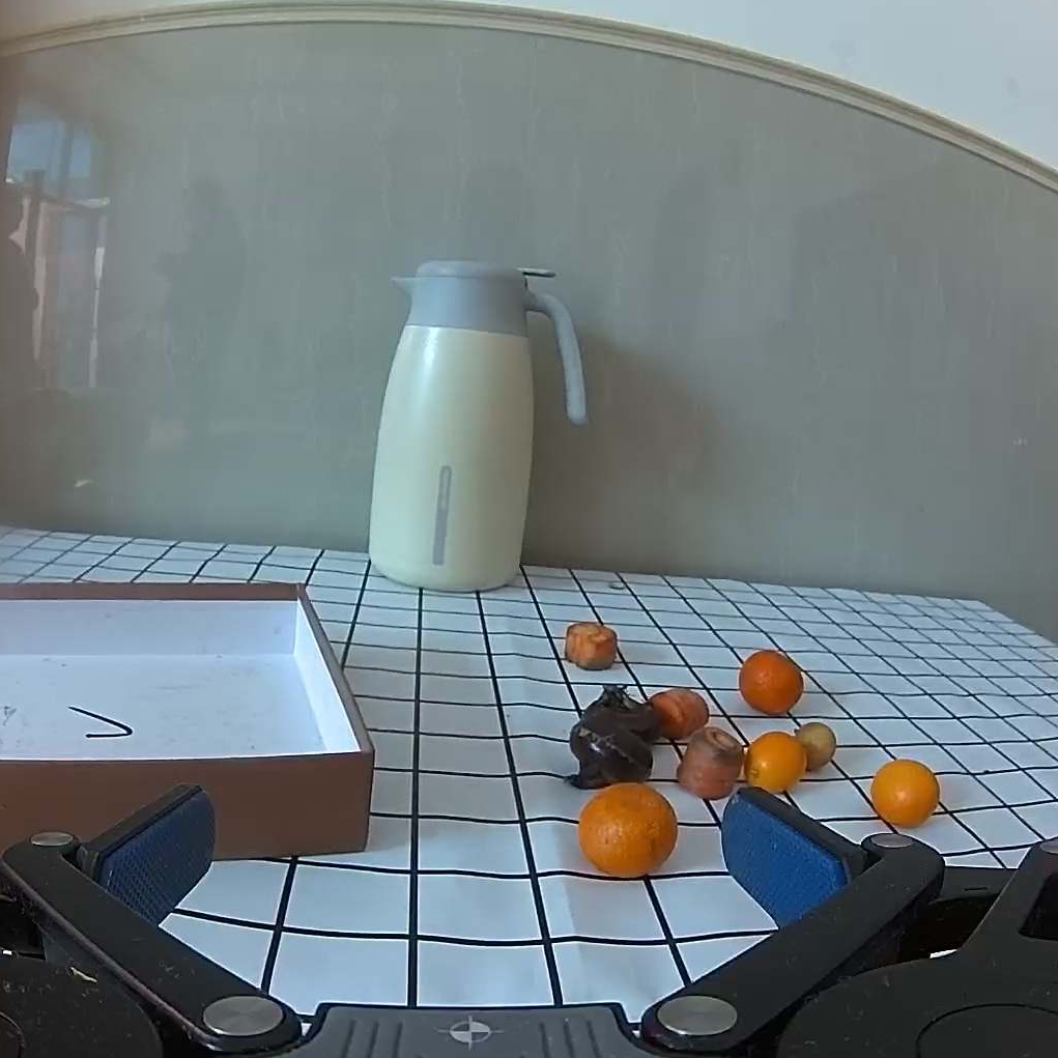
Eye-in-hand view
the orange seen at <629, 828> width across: 4.0 centimeters
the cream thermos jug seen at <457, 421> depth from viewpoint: 60.9 centimeters
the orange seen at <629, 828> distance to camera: 29.2 centimeters
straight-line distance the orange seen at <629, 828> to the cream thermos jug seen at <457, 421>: 40.2 centimeters
